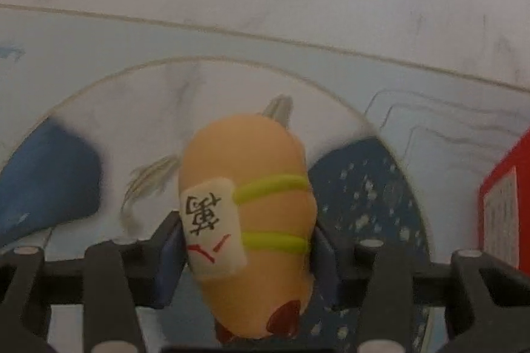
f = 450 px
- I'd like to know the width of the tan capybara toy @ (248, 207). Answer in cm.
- 3.6 cm.
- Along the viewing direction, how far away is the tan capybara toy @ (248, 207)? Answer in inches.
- 4.6 in.
